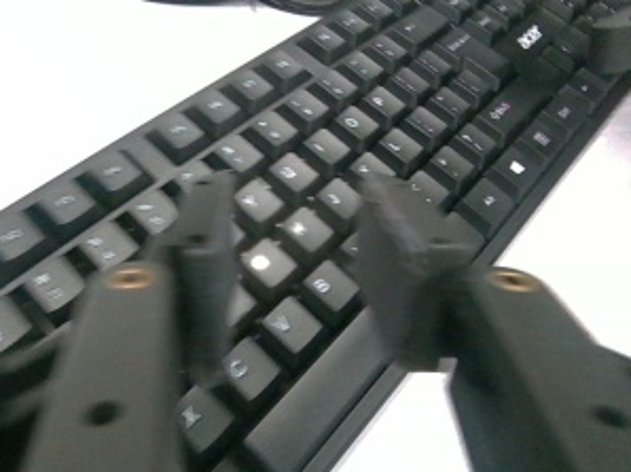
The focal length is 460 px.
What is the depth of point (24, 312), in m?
0.131
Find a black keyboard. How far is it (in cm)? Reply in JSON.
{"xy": [437, 94], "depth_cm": 19.4}
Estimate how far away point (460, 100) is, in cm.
19.4
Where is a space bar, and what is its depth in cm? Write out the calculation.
Pixel: (282, 443)
Endpoints: (297, 381), (339, 419)
Apparent span = sqrt((339 - 297)^2 + (419 - 381)^2) = 57 px
Physical span: about 1.6 cm
Distance from the camera = focal length * physical span / apparent span = 460 * 1.6 / 57 = 12.9 cm
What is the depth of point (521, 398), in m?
0.059
